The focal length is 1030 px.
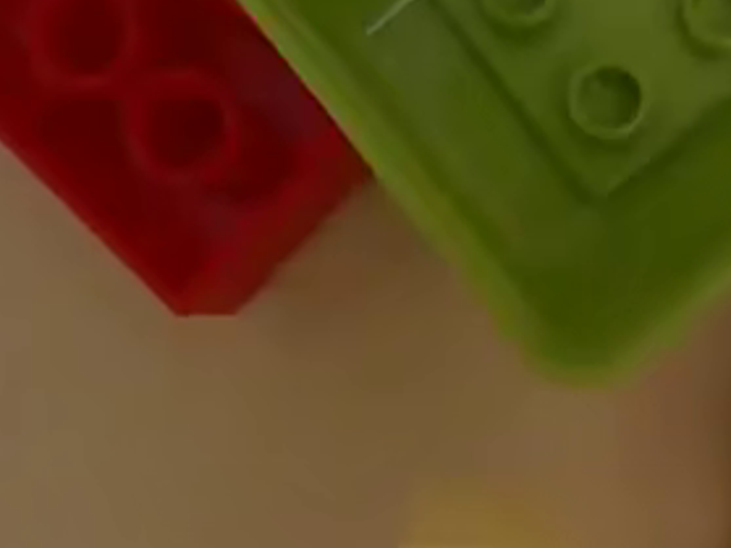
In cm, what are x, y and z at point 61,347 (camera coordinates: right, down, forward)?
(-4.3, 1.1, 15.6)

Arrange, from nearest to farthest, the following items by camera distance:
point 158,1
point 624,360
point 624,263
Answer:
point 624,360 < point 624,263 < point 158,1

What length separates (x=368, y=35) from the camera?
0.420 ft

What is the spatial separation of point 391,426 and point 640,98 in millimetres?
57

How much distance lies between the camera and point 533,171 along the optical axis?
124 millimetres

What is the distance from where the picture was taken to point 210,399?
150 millimetres

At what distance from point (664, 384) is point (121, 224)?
7.3cm

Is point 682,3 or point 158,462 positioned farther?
point 158,462

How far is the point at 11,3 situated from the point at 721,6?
8.5 centimetres

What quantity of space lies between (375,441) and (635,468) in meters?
0.04

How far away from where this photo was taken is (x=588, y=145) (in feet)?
0.40

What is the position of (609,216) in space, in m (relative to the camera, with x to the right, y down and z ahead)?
(0.029, -0.007, 0.121)

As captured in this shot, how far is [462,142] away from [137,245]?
4.1 centimetres

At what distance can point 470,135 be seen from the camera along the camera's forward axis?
12.6cm

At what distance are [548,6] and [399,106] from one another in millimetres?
21

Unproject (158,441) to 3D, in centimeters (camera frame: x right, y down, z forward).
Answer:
(-2.9, 2.4, 15.2)

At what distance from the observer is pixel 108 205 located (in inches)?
5.26

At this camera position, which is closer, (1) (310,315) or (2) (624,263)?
(2) (624,263)

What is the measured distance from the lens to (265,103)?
12.9cm

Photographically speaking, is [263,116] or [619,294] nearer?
[619,294]

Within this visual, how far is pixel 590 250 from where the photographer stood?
0.393 ft

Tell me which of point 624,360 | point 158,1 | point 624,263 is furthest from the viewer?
point 158,1

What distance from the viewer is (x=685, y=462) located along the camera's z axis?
0.13m
